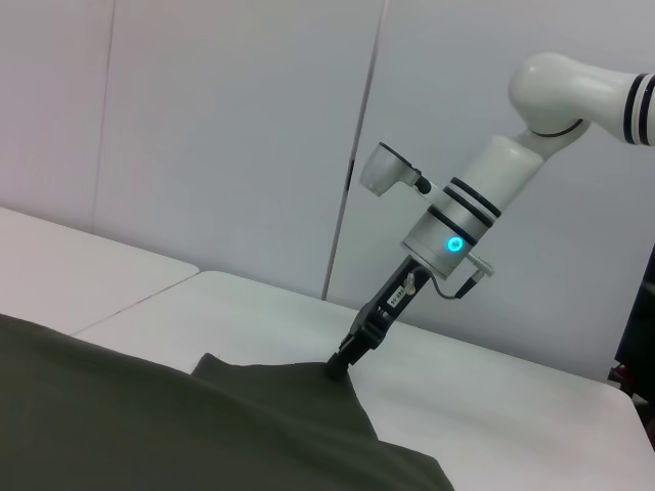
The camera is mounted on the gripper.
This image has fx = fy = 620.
| farther-by the spot at x=413, y=417 vs the spot at x=128, y=451 (inches) | 5.7 |
| depth to the spot at x=47, y=125 (inches) | 37.5 |
| the spot at x=644, y=55 range from camera (inches) | 29.0 |
| 3D dist the spot at x=342, y=235 to the spot at x=124, y=155 (inches) | 13.7 |
